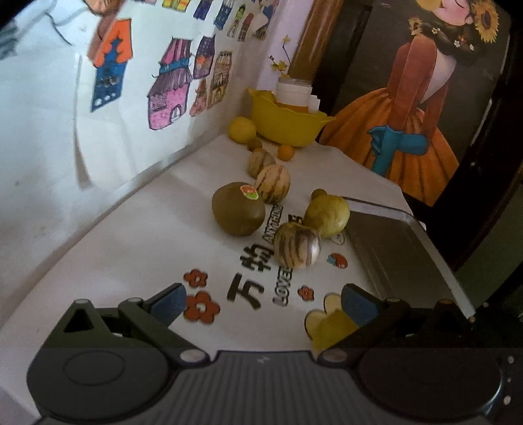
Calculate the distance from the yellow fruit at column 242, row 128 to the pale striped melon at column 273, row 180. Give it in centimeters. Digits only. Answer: 20.9
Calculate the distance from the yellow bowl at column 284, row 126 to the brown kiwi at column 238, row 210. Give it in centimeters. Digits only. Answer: 32.8
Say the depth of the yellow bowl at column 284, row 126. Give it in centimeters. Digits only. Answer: 49.6
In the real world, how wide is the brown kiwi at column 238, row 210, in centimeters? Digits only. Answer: 5.2
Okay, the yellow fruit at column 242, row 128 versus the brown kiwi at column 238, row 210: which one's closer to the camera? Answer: brown kiwi
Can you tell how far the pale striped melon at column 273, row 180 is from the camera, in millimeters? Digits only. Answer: 321
